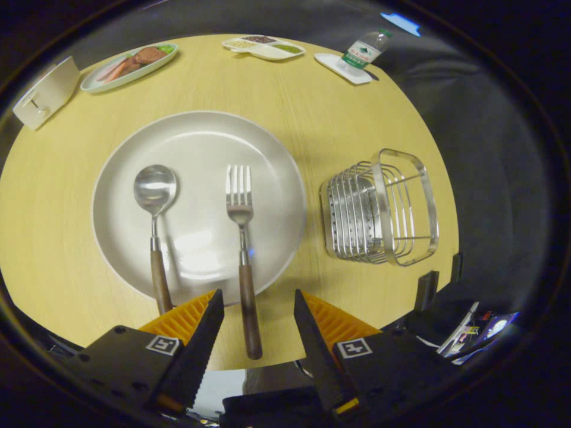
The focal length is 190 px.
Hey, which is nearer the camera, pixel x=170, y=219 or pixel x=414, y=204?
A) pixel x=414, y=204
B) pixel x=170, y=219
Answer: B)
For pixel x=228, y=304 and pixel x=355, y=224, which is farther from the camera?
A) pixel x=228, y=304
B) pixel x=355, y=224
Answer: B)
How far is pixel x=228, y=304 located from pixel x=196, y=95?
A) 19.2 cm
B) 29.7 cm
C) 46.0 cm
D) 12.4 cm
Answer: B)
